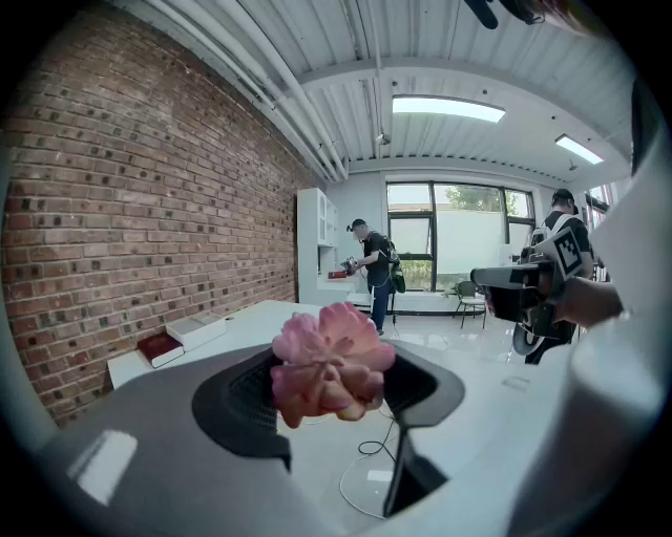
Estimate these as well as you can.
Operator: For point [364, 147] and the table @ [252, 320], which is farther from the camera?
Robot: Point [364, 147]
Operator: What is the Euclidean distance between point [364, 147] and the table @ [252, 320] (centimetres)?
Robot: Approx. 292.3 centimetres
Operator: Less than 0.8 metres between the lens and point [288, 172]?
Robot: No
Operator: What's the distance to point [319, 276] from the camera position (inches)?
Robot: Approx. 86.0 inches
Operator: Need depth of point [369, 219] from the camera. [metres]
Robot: Approx. 2.810 metres
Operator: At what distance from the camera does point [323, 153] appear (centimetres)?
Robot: Approx. 188.9 centimetres
